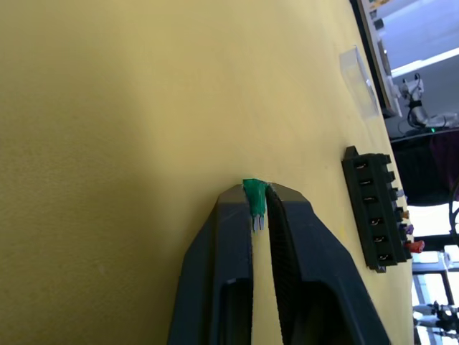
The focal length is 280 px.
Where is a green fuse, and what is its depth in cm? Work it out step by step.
Position in the image: (255, 187)
Endpoints: (254, 179), (263, 223)
Span in pixels = √((263 − 254)² + (223 − 179)²) = 45 px
Real span ≈ 1.8 cm
Distance from the camera = focal length × real span / span in pixels = 280 × 1.8 / 45 = 11.2 cm
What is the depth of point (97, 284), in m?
0.061
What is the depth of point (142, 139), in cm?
7.8
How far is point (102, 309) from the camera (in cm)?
6.1
